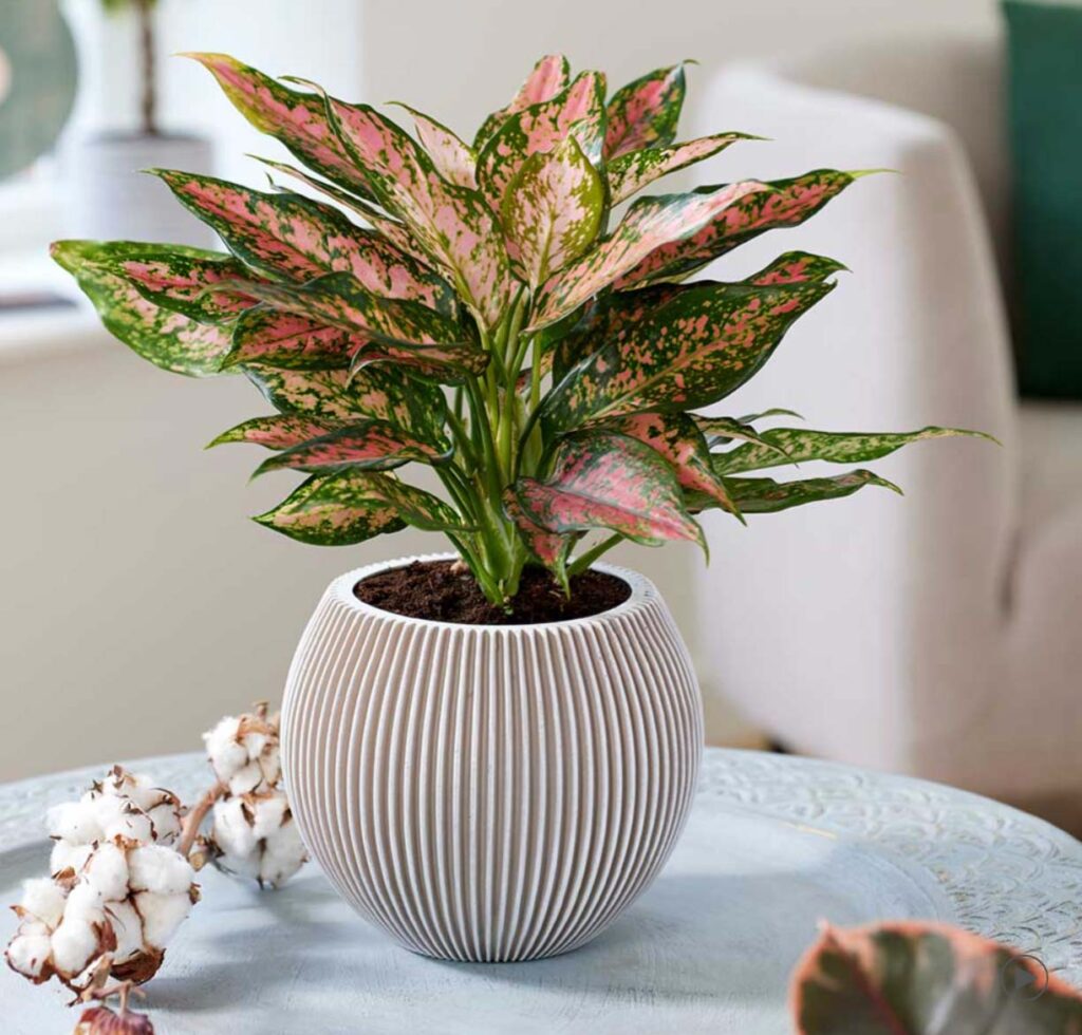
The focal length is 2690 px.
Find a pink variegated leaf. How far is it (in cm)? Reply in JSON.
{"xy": [304, 239], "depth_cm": 124.6}
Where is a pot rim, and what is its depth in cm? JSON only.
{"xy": [602, 618], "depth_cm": 127.5}
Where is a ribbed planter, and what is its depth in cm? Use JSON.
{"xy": [490, 769], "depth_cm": 124.5}
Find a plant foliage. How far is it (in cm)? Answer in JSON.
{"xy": [488, 320], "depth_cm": 126.4}
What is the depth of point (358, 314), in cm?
120.2
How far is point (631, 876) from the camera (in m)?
1.295
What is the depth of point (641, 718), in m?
1.266
